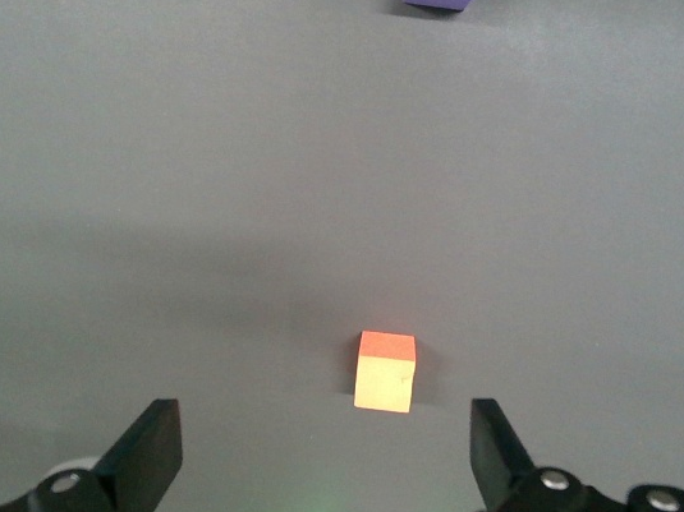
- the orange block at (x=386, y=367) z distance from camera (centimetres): 52
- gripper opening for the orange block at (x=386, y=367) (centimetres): 6
